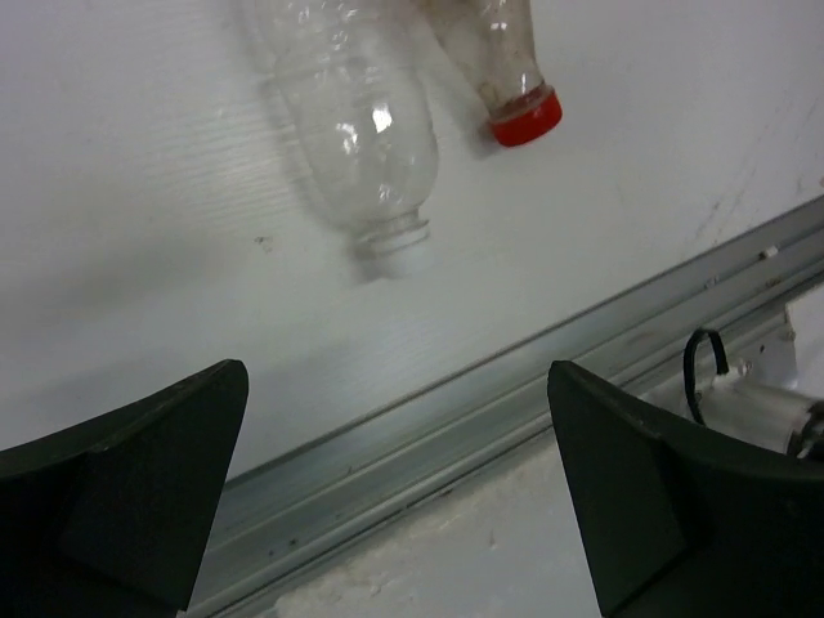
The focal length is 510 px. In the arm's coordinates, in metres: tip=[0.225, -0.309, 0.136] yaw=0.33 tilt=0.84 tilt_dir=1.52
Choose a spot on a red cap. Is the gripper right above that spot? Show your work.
Red cap: pixel (538, 121)
Where the gripper would land: (311, 318)
Error right in the picture ≈ 0.117 m
Error up in the picture ≈ 0.105 m
Picture right, in the arm's axes = (cos(yaw), sin(yaw)) = (cos(0.33), sin(0.33)) = (0.946, 0.324)
Picture up, in the arm's axes = (-sin(yaw), cos(yaw)) = (-0.324, 0.946)
Move = error right · picture right + error up · picture up = 0.117 · (0.946, 0.324) + 0.105 · (-0.324, 0.946) = (0.077, 0.137) m
Target = tip + move = (0.225, -0.309) + (0.077, 0.137) = (0.302, -0.172) m
Length of the move = √(0.077² + 0.137²) = 0.157 m
Lined up (within 0.02 m)? 0.157 ≥ 0.02, so no
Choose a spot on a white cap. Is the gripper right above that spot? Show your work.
White cap: pixel (402, 254)
Where the gripper would land: (311, 318)
Error right in the picture ≈ 0.038 m
Error up in the picture ≈ 0.034 m
Picture right, in the arm's axes = (cos(yaw), sin(yaw)) = (cos(0.33), sin(0.33)) = (0.946, 0.324)
Picture up, in the arm's axes = (-sin(yaw), cos(yaw)) = (-0.324, 0.946)
Move = error right · picture right + error up · picture up = 0.038 · (0.946, 0.324) + 0.034 · (-0.324, 0.946) = (0.025, 0.044) m
Target = tip + move = (0.225, -0.309) + (0.025, 0.044) = (0.250, -0.265) m
Length of the move = √(0.025² + 0.044²) = 0.051 m
Lined up (within 0.02 m)? 0.051 ≥ 0.02, so no
